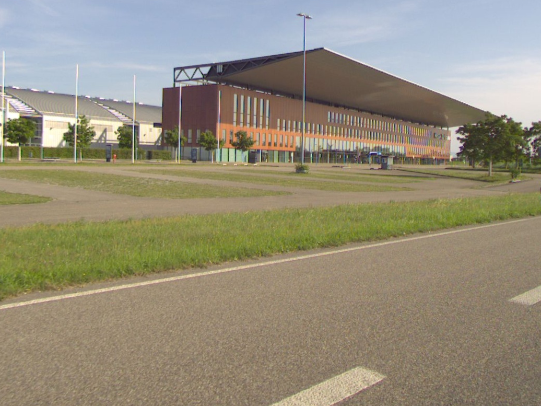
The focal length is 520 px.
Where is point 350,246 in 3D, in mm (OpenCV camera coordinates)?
(1484, 777, 9909)

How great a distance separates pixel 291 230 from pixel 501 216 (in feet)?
28.4

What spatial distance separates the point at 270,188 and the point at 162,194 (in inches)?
390

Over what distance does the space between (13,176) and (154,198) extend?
52.4 ft

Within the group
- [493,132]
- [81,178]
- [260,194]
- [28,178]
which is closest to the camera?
[260,194]

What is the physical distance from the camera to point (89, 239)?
9707mm

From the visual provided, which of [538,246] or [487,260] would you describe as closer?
[487,260]

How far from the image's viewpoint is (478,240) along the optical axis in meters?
11.1

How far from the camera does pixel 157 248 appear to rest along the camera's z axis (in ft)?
28.9

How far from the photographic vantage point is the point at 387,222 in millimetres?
12940

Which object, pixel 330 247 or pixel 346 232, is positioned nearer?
pixel 330 247

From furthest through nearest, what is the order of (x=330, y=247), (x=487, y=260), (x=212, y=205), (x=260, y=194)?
(x=260, y=194) > (x=212, y=205) > (x=330, y=247) > (x=487, y=260)

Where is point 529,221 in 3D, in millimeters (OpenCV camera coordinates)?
(7143, 475, 15009)

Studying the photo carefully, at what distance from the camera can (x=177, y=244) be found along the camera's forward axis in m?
9.13

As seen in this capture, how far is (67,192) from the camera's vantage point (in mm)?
26536

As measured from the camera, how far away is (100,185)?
32.5 meters

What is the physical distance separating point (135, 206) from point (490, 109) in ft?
219

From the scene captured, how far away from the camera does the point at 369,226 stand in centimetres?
1252

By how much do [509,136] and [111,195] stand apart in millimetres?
63011

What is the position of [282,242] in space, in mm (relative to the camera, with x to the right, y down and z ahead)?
(198, 665, 9410)

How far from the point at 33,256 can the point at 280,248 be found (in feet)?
13.5

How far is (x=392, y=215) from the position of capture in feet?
49.1

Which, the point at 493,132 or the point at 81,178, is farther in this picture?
the point at 493,132
